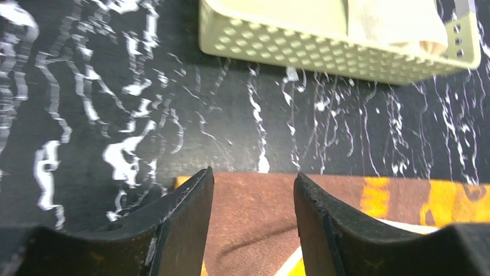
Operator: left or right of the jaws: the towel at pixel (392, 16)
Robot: right
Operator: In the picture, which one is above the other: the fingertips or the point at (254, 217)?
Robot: the fingertips
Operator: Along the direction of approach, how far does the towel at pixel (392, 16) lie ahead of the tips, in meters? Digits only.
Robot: 0.210
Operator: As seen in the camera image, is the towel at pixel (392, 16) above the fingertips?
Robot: yes
